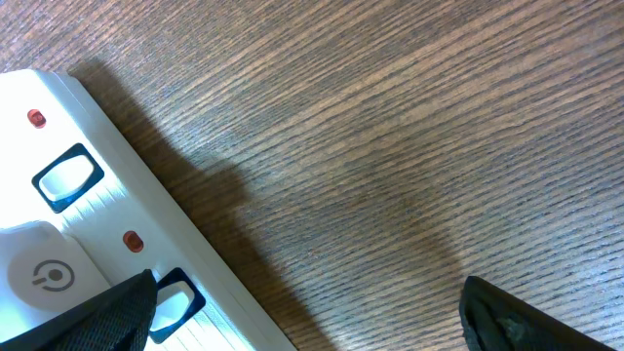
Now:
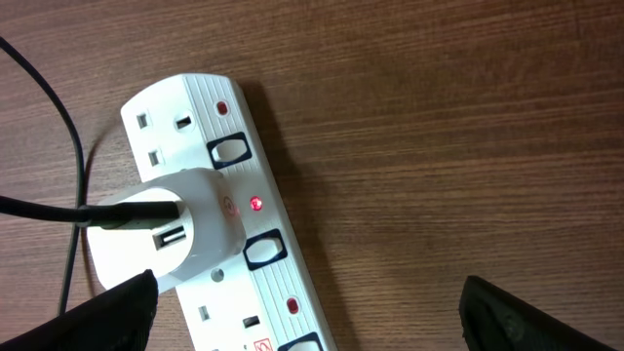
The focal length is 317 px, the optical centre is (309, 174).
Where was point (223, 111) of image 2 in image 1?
[40, 122]
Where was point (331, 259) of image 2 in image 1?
[278, 276]
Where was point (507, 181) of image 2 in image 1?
[496, 57]
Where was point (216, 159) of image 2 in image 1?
[53, 197]
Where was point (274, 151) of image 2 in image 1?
[146, 153]
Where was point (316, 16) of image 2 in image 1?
out of view
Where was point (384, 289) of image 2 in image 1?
[366, 293]
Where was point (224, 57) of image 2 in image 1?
[34, 49]
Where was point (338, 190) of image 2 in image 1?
[248, 175]
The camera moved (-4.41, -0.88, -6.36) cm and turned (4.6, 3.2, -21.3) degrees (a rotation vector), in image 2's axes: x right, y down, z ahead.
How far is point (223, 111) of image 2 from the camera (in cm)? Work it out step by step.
Match in image 1: (40, 122)
Lens distortion: small
Without the rotation = (40, 122) rotated by (-4.6, -3.2, 21.3) degrees = (49, 46)
Shift in x = 49 − 223 = -174 px
Pixels from centre = 49 − 309 = -260 px
Depth = (focal length × move right − pixels from centre × move ahead) ÷ shift = (317 × (-4.41) − (-260) × (-6.36)) ÷ (-174) = (-1397.97 − 1653.6) ÷ (-174) = -3051.57 ÷ (-174) = 17.5 cm
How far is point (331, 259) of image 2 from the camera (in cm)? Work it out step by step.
Match in image 1: (278, 276)
Lens distortion: small
Without the rotation = (278, 276) rotated by (-4.6, -3.2, 21.3) degrees = (218, 283)
Shift in x = 218 − 331 = -113 px
Pixels from centre = 218 − 309 = -91 px
Depth = (focal length × move right − pixels from centre × move ahead) ÷ shift = (317 × (-4.41) − (-91) × (-6.36)) ÷ (-113) = (-1397.97 − 578.76) ÷ (-113) = -1976.73 ÷ (-113) = 17.5 cm
